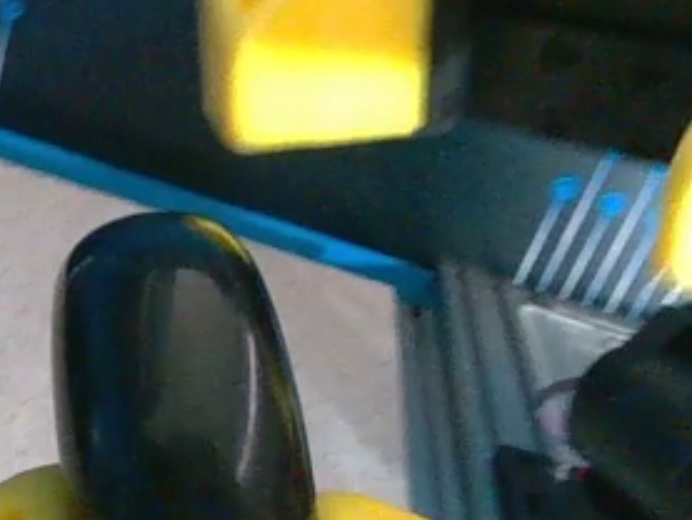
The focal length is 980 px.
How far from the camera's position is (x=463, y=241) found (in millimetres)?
757

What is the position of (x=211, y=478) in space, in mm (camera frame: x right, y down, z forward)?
(-10, 16, 71)

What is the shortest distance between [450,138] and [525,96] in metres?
0.53

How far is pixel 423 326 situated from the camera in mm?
712

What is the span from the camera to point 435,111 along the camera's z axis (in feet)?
0.60

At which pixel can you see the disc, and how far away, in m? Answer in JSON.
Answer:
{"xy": [181, 518], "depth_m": 0.070}

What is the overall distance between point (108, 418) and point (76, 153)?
2.253 ft

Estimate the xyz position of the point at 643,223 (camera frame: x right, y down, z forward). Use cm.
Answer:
(21.2, -2.8, 74.7)

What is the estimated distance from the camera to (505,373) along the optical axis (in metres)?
0.66

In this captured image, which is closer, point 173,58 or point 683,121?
point 683,121

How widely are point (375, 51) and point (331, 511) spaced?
0.290ft

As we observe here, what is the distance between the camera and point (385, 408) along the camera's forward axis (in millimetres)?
577

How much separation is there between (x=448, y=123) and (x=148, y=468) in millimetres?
131

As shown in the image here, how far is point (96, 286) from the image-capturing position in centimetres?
7.8

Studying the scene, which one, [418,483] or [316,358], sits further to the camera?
[316,358]

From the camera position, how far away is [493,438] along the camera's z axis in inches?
23.32

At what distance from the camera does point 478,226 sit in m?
0.75
